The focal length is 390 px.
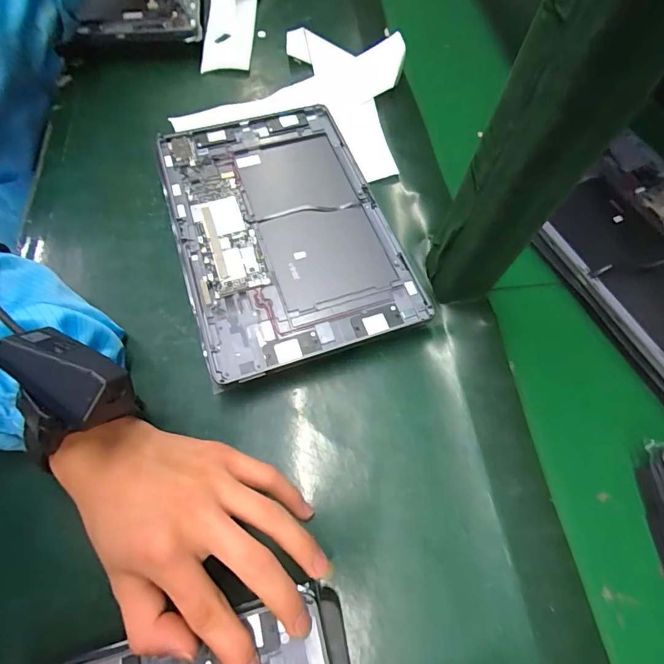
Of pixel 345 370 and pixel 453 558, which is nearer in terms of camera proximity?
pixel 453 558

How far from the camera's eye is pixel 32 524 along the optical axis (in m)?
0.252

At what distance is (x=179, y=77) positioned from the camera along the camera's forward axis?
42.7 cm

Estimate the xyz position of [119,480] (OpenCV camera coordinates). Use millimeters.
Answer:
(-118, 82, 218)

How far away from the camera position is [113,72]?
16.64 inches

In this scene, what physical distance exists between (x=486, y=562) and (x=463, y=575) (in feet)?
0.056

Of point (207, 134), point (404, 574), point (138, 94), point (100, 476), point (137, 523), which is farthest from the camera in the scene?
point (138, 94)

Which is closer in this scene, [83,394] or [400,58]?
[83,394]

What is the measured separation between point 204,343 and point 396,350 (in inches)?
5.69

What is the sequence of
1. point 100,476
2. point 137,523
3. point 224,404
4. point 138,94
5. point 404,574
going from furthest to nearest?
point 138,94, point 224,404, point 404,574, point 100,476, point 137,523

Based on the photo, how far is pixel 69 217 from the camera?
0.358m

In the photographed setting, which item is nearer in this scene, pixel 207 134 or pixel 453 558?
pixel 453 558

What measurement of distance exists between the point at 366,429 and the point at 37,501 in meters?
0.220

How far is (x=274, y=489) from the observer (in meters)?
0.242

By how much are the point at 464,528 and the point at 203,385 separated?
0.672ft

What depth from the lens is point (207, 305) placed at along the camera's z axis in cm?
29.2

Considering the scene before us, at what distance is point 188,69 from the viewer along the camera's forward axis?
0.433 metres

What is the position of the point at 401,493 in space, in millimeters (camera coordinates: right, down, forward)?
(47, 108, 265)

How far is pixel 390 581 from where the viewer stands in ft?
0.801

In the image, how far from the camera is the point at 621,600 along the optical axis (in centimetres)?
25.1

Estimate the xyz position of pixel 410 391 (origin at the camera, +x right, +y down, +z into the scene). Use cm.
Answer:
(5.9, 4.5, 29.8)

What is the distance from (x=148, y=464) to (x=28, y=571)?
11.1 centimetres

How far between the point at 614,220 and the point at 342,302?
0.266 metres
